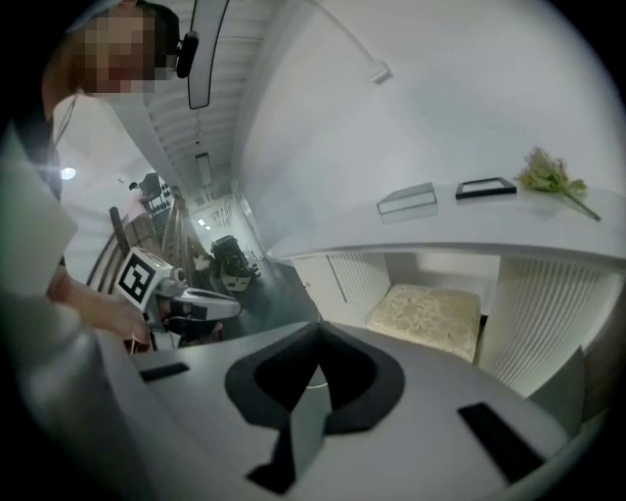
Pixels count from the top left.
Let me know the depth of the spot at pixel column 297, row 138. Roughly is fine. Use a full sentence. Looking through the camera, the spot at pixel column 297, row 138 is about 1.01 meters away.
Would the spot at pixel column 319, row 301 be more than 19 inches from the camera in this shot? yes
